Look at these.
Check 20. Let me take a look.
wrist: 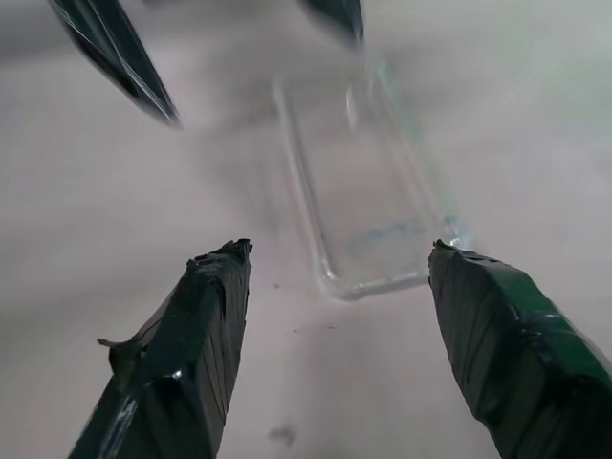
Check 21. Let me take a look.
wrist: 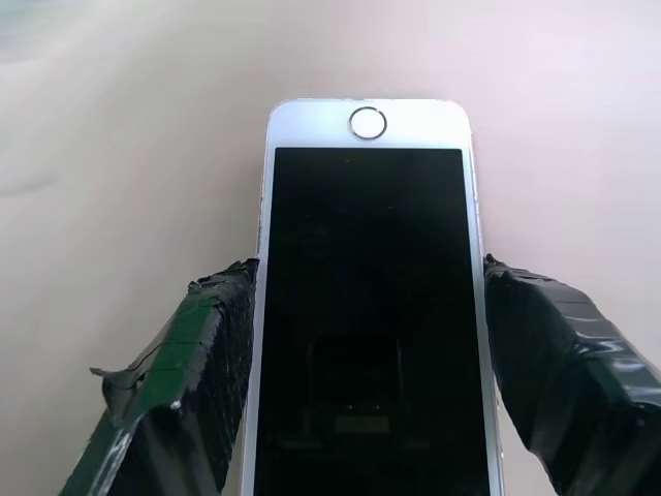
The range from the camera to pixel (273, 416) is 8.6 centimetres.
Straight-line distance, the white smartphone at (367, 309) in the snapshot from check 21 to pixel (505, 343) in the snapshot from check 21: 3.0 centimetres.
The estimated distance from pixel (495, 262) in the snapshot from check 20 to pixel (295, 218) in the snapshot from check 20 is 8.7 centimetres.
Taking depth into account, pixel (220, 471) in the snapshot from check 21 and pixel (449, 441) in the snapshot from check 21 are 4.6 centimetres apart.
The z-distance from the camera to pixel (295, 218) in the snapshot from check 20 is 15.4 centimetres.
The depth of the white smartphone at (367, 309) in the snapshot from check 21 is 9.2 centimetres.
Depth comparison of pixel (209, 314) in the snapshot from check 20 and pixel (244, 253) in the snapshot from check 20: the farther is pixel (244, 253) in the snapshot from check 20.
